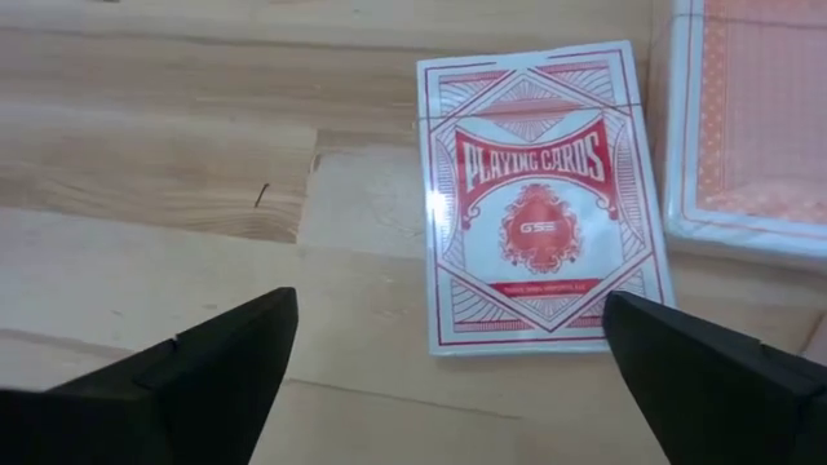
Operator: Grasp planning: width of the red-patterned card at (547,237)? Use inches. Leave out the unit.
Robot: 2.6
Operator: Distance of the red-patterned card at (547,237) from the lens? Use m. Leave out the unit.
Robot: 0.118
